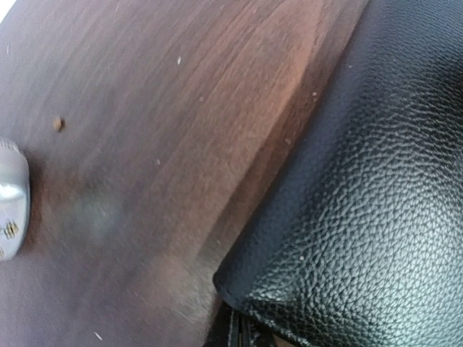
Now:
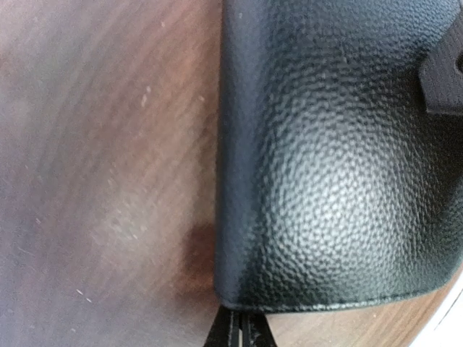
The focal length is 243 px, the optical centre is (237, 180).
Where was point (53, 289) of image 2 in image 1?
out of view
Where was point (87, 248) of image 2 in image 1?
out of view
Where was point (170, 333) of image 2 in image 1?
out of view
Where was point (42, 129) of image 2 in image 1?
[206, 285]
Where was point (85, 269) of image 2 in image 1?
out of view
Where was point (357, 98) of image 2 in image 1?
out of view
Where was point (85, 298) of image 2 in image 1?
out of view
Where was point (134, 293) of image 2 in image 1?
out of view
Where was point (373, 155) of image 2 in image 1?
out of view
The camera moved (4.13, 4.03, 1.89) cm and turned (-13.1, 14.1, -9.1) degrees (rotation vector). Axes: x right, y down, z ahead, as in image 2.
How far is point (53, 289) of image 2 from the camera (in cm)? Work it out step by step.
Match in image 1: out of view, so can't triangulate
Depth by eye ≈ 8.8 cm
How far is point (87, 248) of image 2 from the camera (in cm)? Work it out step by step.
Match in image 1: out of view, so can't triangulate
Depth by eye ≈ 8.8 cm
